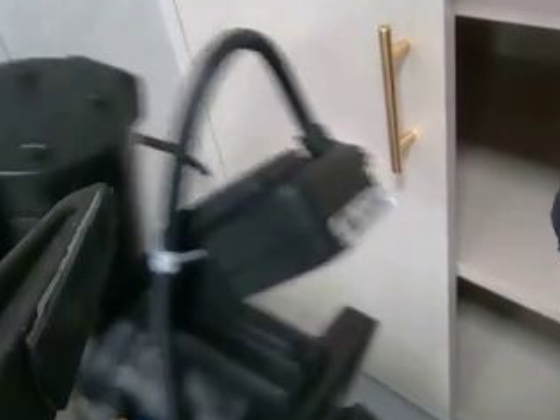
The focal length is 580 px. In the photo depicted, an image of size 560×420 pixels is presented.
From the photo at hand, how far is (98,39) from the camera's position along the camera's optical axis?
0.776 m

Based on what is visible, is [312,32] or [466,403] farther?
[466,403]

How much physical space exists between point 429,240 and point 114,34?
495mm

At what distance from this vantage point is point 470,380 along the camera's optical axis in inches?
32.94

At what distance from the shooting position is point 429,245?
65.3 cm

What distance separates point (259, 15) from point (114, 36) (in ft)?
0.828

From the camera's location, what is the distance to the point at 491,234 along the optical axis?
0.673 m

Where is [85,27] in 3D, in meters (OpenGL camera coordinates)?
(-0.251, 0.238, -0.760)

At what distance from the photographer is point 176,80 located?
2.824 ft

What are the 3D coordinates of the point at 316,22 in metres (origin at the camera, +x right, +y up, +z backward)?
(0.037, 0.186, -0.573)

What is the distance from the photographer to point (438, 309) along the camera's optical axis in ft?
2.329

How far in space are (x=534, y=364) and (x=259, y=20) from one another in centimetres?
60.2

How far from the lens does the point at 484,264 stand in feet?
2.111

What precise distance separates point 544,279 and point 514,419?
0.858 ft

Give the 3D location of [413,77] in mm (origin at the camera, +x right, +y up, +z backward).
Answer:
(122, 121, -524)

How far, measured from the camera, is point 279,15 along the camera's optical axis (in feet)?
2.000

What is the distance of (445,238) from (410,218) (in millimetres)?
46

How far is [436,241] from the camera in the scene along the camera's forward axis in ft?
2.094

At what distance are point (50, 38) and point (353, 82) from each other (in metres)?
0.405
